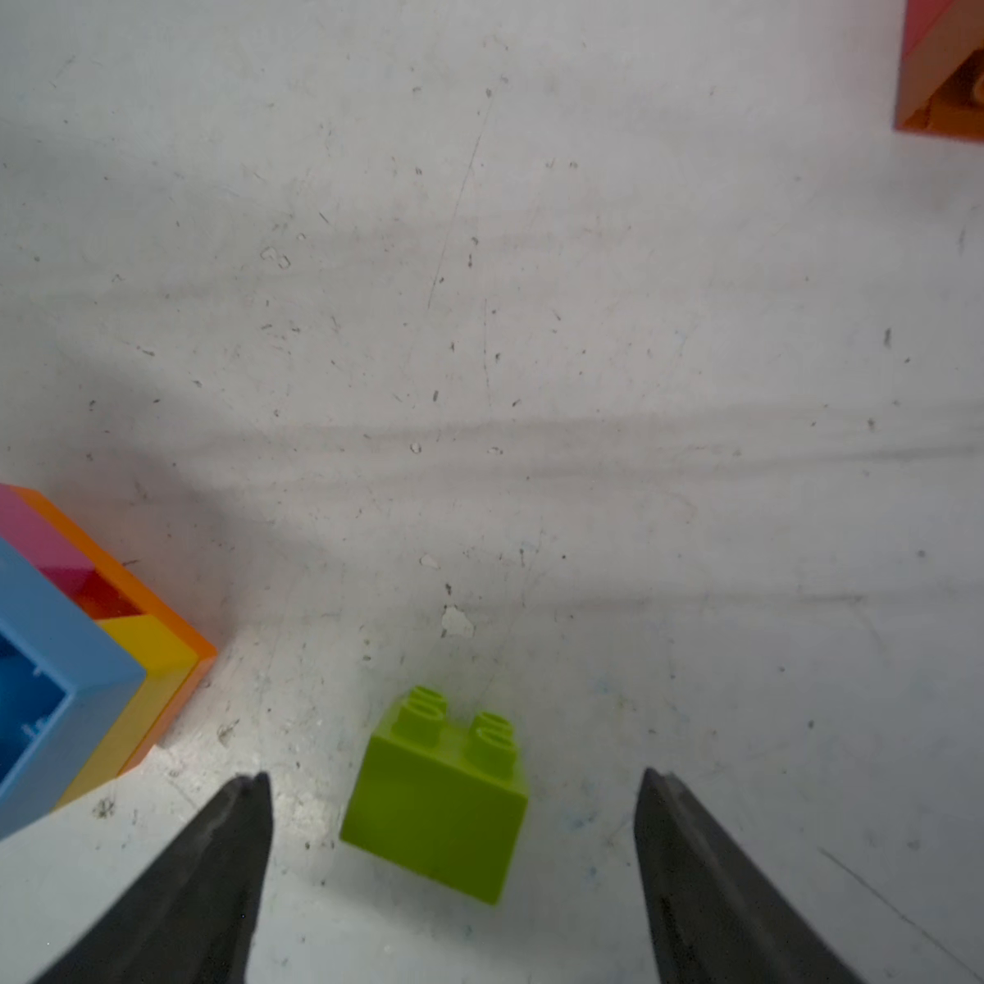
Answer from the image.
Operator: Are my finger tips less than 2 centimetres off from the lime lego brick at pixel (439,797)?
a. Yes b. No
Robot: a.
